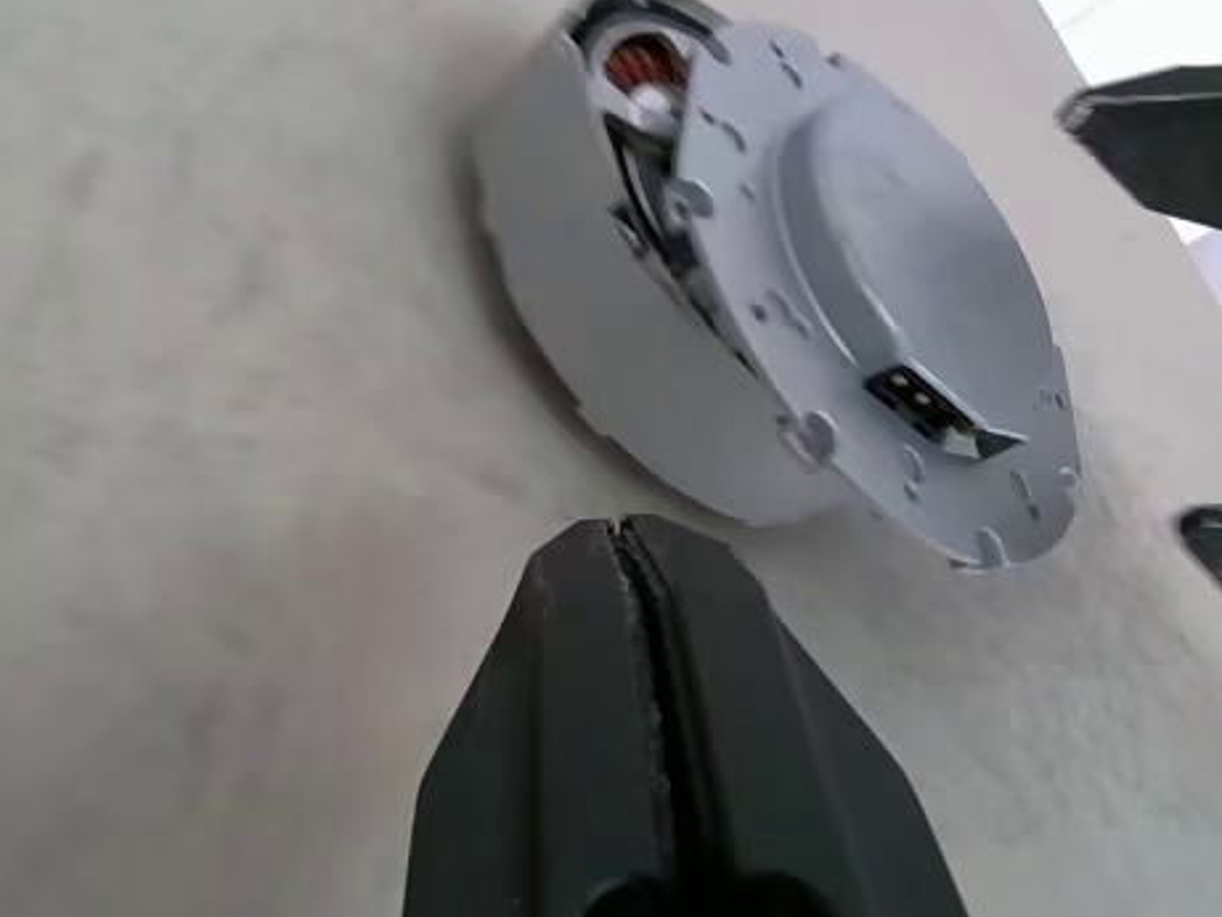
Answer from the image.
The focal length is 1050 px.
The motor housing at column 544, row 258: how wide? Approximately 0.119m.
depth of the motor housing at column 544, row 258 Somewhere near 0.167m.
